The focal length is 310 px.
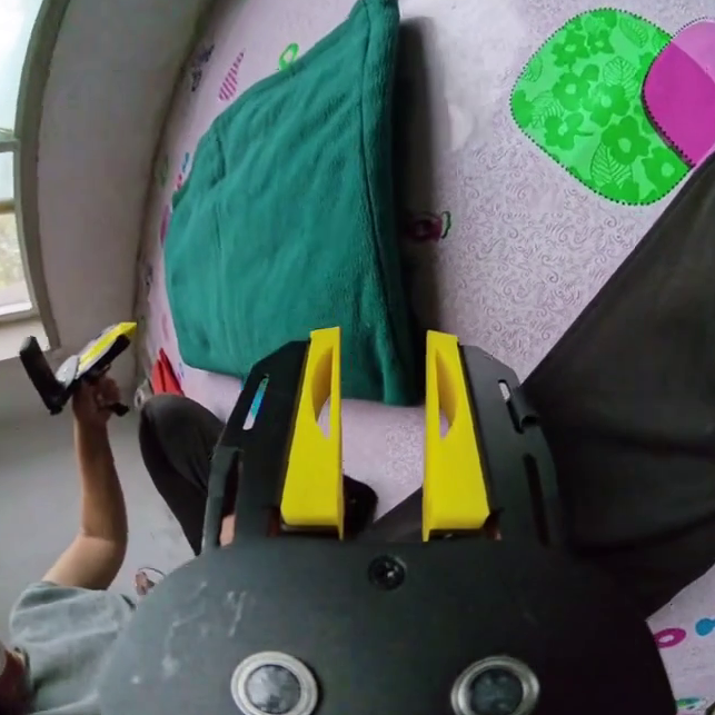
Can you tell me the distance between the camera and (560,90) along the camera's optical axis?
0.12 m

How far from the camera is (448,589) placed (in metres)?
0.04

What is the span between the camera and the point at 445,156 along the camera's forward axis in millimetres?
189

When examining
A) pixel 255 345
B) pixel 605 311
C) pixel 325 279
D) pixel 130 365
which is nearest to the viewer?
pixel 605 311

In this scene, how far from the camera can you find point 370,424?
0.990 feet

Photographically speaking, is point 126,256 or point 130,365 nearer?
point 126,256

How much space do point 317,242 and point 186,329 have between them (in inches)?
16.47

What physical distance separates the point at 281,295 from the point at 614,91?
299mm

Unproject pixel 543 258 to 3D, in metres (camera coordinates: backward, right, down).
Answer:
(-0.162, 0.114, -0.060)

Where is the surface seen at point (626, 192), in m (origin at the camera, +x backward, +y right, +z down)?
(-0.117, 0.152, -0.091)

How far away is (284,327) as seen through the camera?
28.3cm

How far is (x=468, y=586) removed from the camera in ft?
0.14

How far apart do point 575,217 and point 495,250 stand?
5.7cm

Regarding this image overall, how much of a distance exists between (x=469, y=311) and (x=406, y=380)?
6.6cm

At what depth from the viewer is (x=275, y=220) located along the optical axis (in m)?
0.26

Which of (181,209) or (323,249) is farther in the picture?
(181,209)

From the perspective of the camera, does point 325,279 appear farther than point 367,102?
Yes

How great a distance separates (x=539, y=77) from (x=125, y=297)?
1511mm

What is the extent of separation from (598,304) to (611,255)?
4.7cm

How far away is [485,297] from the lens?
7.67 inches

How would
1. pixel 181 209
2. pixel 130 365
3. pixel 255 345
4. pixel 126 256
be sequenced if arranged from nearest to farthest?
1. pixel 255 345
2. pixel 181 209
3. pixel 126 256
4. pixel 130 365

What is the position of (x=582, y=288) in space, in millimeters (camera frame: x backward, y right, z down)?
(-151, 133, -39)

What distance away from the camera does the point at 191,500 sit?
48.4 cm
